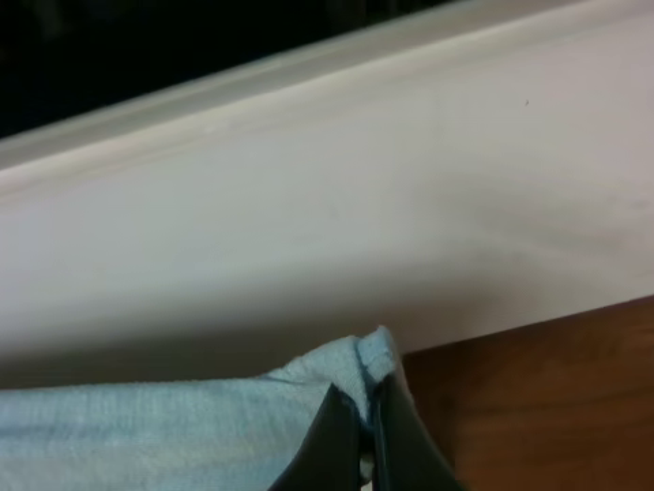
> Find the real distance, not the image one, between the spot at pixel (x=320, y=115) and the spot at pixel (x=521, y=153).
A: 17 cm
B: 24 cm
A
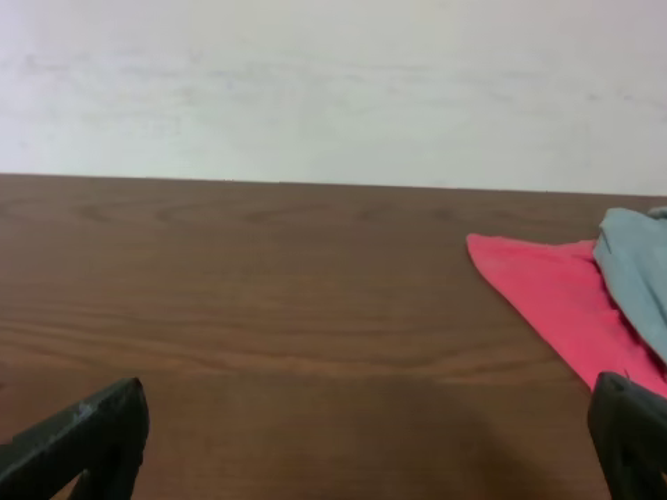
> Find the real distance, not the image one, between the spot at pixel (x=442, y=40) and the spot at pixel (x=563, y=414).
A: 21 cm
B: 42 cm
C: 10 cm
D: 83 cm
B
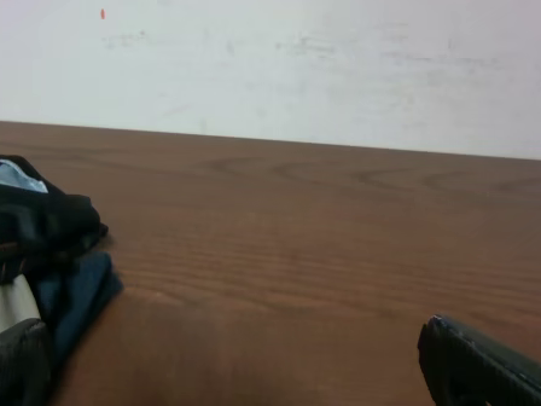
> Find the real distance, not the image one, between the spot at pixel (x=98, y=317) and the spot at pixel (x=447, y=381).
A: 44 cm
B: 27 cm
B
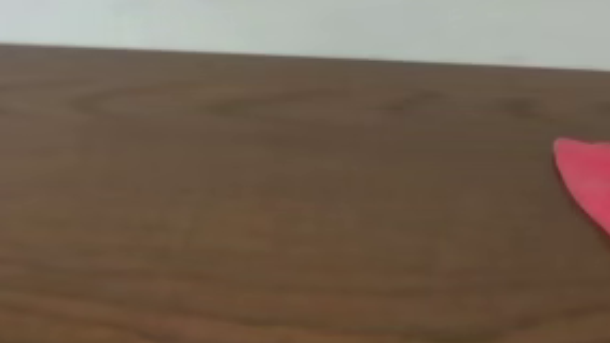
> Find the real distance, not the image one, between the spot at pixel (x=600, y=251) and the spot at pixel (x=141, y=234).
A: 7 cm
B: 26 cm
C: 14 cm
B
